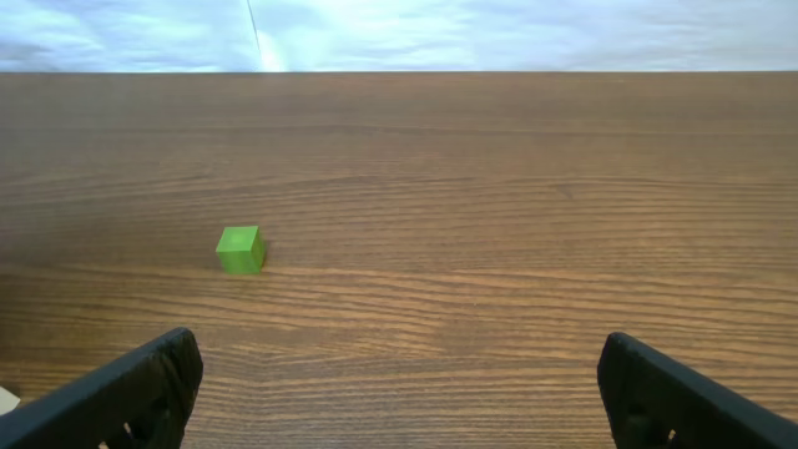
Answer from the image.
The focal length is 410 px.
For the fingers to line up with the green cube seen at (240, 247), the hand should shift 12.3 centimetres to the left.
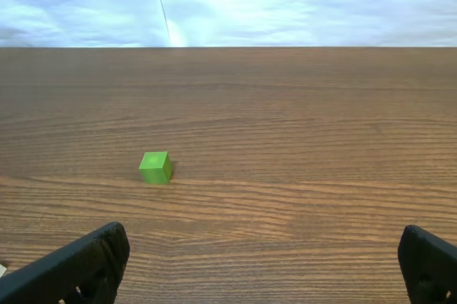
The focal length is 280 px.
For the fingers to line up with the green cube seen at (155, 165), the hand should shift 12.3 centimetres to the left.
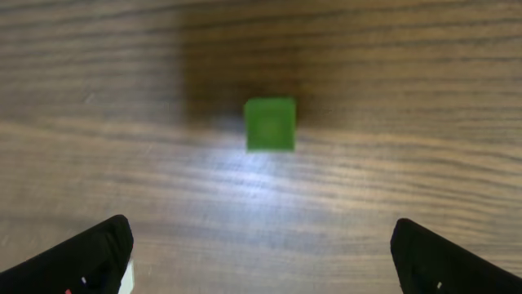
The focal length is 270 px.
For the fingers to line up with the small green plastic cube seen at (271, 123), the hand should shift 0.5 centimetres to the right.
